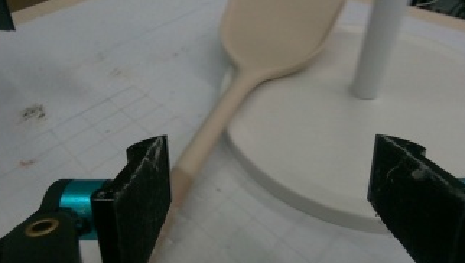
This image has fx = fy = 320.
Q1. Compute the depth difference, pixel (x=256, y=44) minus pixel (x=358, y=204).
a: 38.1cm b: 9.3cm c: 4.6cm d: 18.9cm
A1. b: 9.3cm

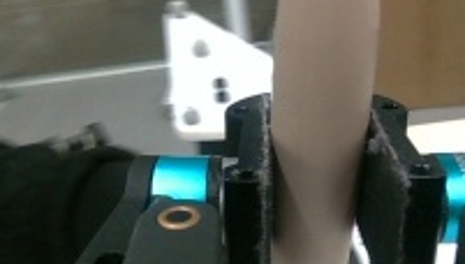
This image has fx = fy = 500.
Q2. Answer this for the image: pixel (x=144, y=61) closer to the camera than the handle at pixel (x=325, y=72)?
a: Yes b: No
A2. b: No

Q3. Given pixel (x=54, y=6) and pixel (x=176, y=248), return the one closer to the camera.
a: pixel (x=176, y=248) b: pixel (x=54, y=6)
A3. a: pixel (x=176, y=248)

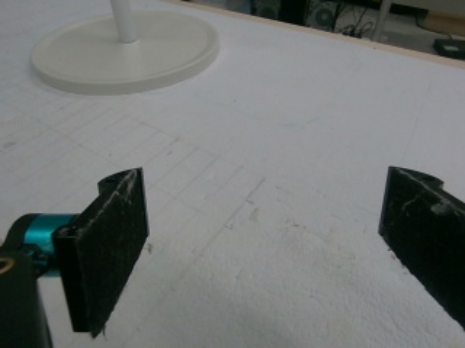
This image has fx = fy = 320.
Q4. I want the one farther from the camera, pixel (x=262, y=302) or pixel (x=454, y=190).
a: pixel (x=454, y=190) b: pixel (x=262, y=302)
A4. a: pixel (x=454, y=190)

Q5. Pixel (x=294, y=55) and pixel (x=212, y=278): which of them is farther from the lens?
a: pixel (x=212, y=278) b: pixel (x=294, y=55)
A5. b: pixel (x=294, y=55)

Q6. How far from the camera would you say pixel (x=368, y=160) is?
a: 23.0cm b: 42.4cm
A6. a: 23.0cm

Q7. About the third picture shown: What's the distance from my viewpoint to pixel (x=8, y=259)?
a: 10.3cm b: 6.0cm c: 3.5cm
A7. b: 6.0cm

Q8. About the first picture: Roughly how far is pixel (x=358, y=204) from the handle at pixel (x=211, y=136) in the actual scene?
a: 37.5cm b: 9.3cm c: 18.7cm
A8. b: 9.3cm

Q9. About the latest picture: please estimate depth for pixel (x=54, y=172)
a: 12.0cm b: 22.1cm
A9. b: 22.1cm

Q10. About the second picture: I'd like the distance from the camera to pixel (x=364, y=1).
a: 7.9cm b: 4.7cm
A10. a: 7.9cm

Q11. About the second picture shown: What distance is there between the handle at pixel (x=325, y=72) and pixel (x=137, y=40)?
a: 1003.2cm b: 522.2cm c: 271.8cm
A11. c: 271.8cm

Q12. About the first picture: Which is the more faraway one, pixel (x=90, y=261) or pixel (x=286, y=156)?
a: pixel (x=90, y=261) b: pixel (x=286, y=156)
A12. b: pixel (x=286, y=156)

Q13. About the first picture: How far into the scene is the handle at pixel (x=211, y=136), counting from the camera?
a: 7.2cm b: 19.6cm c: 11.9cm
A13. b: 19.6cm

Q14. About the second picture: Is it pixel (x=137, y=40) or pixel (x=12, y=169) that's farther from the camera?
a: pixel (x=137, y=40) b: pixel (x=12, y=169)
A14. a: pixel (x=137, y=40)

